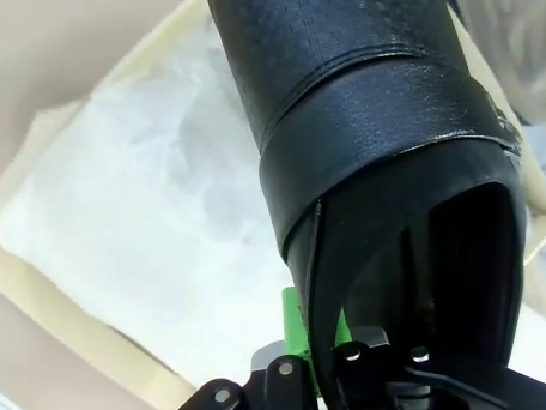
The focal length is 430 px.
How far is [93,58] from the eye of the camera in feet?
1.078

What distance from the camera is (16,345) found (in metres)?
0.406

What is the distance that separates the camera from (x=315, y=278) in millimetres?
96

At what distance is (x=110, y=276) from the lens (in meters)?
0.338

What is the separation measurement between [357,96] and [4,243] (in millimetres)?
351

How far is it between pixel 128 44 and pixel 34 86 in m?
0.091

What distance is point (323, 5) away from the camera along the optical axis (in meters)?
0.096

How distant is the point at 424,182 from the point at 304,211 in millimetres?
26

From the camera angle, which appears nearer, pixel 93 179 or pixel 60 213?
pixel 93 179

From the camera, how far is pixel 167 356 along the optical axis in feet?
1.391

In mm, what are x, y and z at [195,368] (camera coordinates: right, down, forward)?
(-78, 169, 423)

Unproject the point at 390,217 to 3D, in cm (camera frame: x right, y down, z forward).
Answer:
(2.4, 0.3, 8.7)

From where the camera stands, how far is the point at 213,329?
1.163 feet

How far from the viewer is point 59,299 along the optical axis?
374mm

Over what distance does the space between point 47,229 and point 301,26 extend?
29.3cm

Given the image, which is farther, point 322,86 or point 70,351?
point 70,351

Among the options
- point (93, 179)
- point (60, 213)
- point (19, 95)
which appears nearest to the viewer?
point (93, 179)

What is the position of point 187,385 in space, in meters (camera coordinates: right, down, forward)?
(-0.094, 0.203, 0.455)

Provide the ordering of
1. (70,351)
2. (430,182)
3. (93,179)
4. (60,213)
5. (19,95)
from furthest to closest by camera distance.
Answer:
(70,351), (19,95), (60,213), (93,179), (430,182)

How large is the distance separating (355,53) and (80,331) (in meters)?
0.383

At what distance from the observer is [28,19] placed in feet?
0.999

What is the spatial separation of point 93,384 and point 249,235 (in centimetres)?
30.5

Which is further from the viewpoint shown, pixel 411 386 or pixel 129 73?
pixel 129 73
